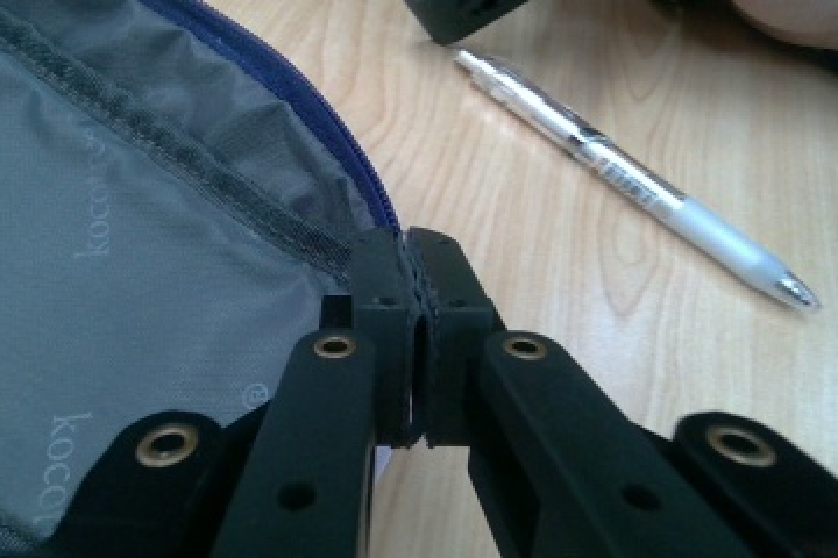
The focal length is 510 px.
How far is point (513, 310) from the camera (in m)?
0.154
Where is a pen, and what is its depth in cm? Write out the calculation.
Location: (638, 180)
Edges: (455, 51), (814, 308)
Apparent span = √((814 - 455)² + (308 - 51)²) = 442 px
Real span ≈ 14.9 cm
Distance from the camera = focal length × real span / apparent span = 510 × 14.9 / 442 = 17.2 cm
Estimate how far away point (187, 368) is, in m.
0.123
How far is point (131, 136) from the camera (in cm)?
16.2
